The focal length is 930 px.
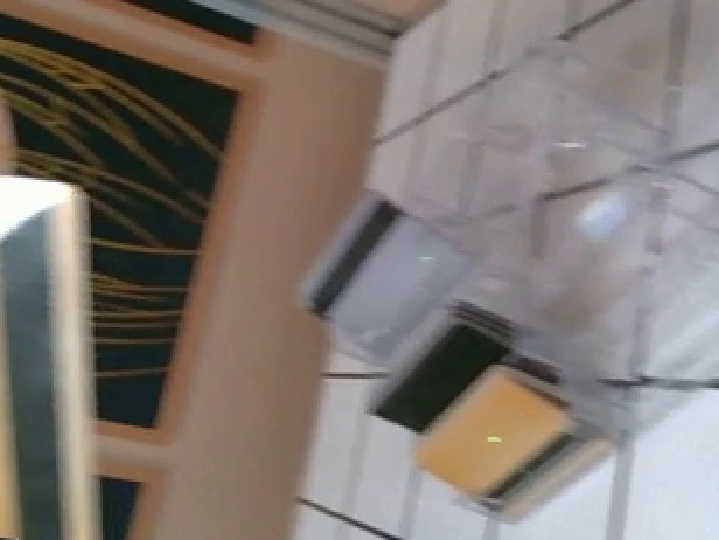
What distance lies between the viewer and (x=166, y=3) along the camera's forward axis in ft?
2.709

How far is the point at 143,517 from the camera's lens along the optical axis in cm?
77.7

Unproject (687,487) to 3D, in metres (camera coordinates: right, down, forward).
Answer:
(0.125, 0.083, 0.346)

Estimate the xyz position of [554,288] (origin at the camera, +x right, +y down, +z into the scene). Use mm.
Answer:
(99, 9, 463)

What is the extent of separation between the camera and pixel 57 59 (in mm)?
790

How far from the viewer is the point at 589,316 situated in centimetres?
42.1

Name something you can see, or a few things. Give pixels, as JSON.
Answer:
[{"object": "clear box", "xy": [617, 279]}]

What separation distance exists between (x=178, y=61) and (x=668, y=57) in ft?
1.687

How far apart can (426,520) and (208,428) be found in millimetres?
309

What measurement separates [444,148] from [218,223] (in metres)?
0.256

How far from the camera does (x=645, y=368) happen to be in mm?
383

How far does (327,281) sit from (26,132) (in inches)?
16.98

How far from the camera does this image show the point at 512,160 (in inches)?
21.53

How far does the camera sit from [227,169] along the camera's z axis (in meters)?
0.830

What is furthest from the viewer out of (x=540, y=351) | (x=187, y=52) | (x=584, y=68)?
(x=187, y=52)

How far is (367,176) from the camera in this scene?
2.608ft

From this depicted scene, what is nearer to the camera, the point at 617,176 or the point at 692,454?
the point at 692,454

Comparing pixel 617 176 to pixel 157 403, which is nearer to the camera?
pixel 617 176
